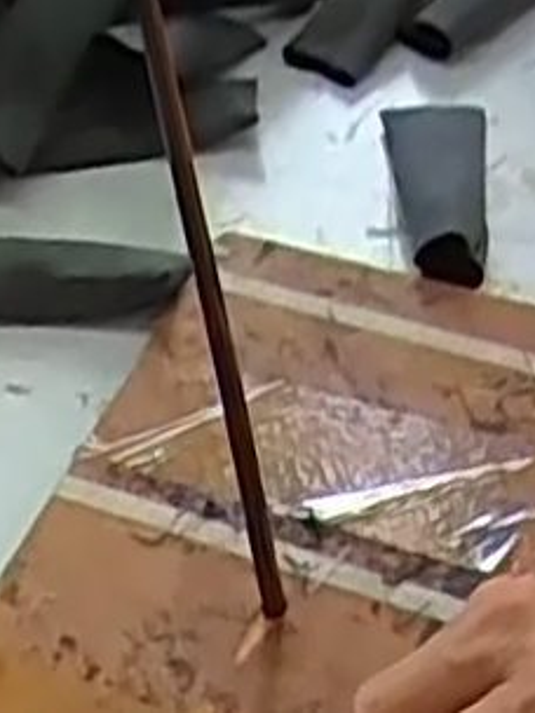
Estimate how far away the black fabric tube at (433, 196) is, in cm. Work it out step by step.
Endpoints: (432, 105), (436, 280)
Real span ≈ 6.9 cm
Span in the image = sqrt((436 - 432)^2 + (280 - 105)^2) = 175 px
Focal length ≈ 1500 px
Distance = focal length * real span / span in the image = 1500 * 6.9 / 175 = 59.1 cm
